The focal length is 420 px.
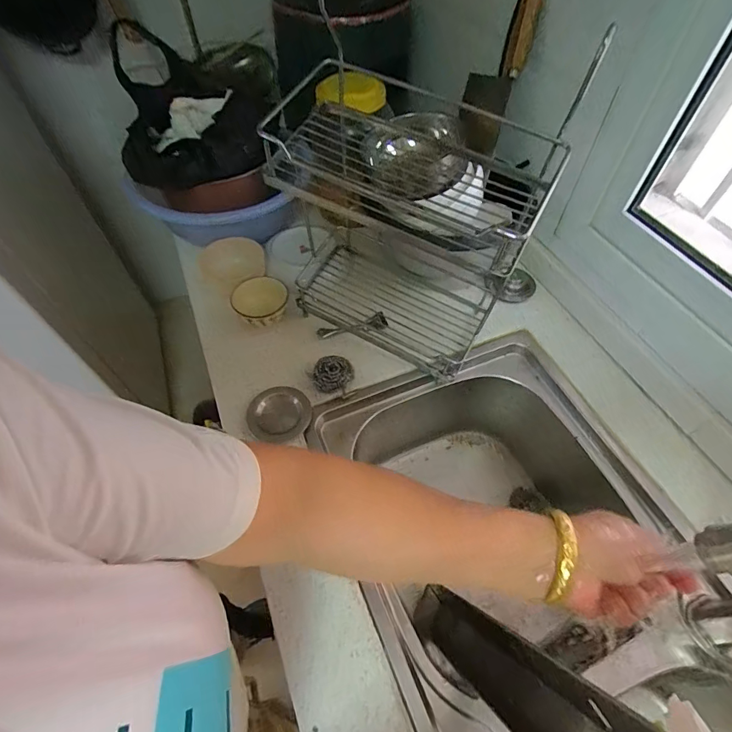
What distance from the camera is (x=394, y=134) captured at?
606mm

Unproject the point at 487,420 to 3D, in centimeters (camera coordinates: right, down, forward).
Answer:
(21.2, 9.4, 73.0)

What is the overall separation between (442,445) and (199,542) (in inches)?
23.46

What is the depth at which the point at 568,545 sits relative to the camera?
298mm

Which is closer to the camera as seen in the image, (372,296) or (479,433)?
(372,296)

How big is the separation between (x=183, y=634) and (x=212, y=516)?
0.200ft

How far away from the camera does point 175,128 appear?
68.2 cm

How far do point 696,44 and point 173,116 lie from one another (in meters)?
0.689

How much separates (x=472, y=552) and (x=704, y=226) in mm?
682

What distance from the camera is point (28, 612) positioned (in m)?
0.164

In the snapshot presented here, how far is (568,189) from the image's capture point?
0.642m

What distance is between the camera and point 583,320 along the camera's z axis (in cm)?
69.9

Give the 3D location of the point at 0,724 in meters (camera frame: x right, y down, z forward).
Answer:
(-0.132, 0.130, 0.151)

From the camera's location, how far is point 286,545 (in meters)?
0.282

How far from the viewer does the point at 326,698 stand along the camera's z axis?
0.411m

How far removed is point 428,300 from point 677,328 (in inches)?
14.14

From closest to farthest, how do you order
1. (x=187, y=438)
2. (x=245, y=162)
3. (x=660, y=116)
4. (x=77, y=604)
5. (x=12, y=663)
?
(x=12, y=663) < (x=77, y=604) < (x=187, y=438) < (x=660, y=116) < (x=245, y=162)

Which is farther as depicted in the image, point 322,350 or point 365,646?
point 322,350

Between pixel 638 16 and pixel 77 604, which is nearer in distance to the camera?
pixel 77 604

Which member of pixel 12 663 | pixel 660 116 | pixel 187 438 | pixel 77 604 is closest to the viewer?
pixel 12 663

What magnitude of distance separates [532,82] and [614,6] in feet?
0.396

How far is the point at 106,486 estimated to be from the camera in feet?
0.619

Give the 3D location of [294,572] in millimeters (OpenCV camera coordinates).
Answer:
(-81, 234, 474)
